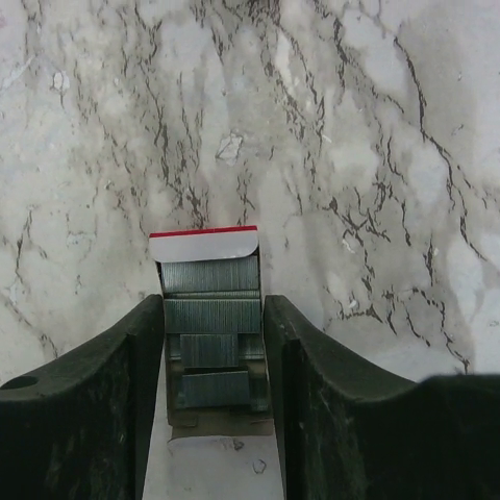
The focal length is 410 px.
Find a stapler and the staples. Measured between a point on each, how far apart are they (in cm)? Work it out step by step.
Stapler: at (202, 245), depth ≈ 13.8 cm
Staples: at (208, 273), depth ≈ 14.2 cm
Gap in the image plane ≈ 1.0 cm
Depth gap = 14.2 - 13.8 = 0.4 cm
Straight-line distance = √(gap in the image plane² + depth gap²) = √(1.0² + 0.4²) = 1.1 cm
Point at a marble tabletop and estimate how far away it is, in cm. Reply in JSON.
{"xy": [398, 156], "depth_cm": 14.6}
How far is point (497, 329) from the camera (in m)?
0.15
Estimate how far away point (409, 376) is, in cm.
15.1
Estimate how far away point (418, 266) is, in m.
0.15
